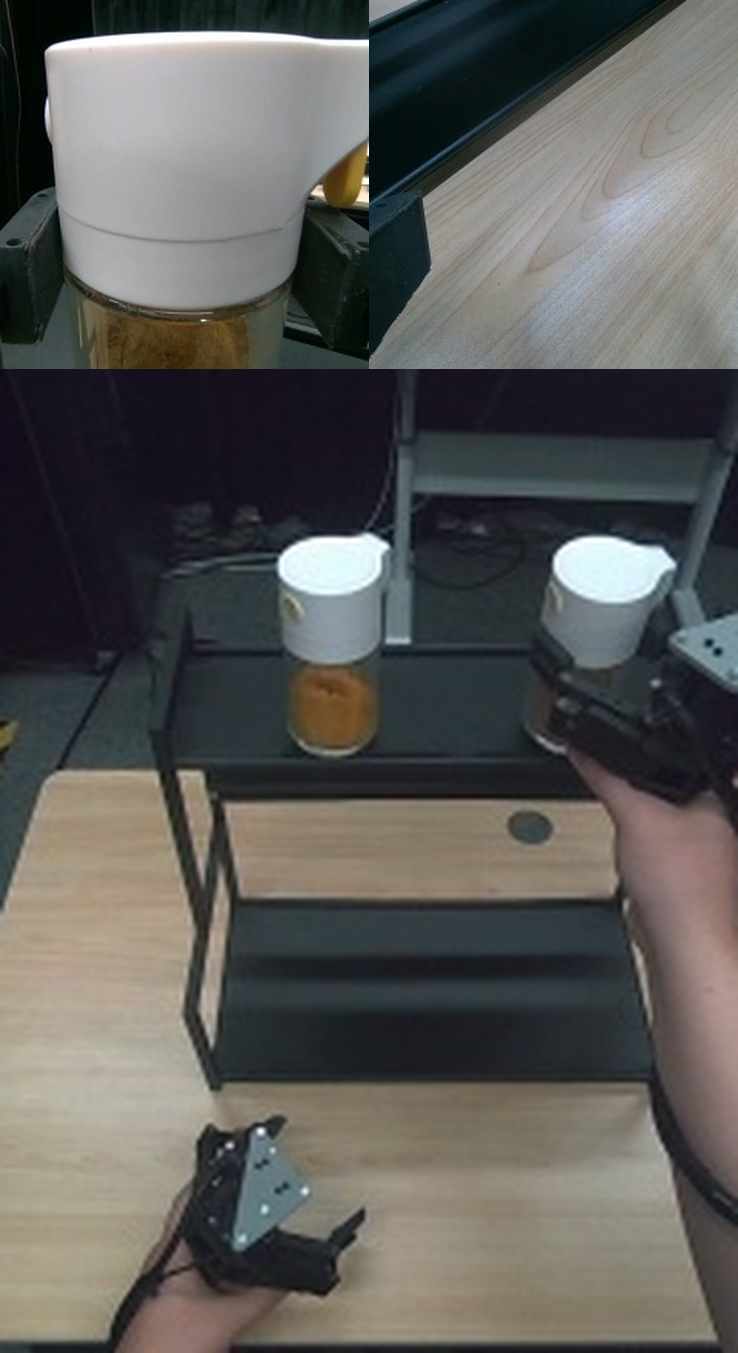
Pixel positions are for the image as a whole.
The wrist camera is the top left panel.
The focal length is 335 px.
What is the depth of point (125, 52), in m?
0.05
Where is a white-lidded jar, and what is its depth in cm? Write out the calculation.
Location: (202, 177)
Edge pixels: (216, 33), (216, 306)
Apparent span = 306 - 33 = 273 px
Physical span ≈ 5.0 cm
Distance from the camera = focal length · physical span / apparent span = 335 · 5.0 / 273 = 6.1 cm
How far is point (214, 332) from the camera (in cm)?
6.8
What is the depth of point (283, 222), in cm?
6.6
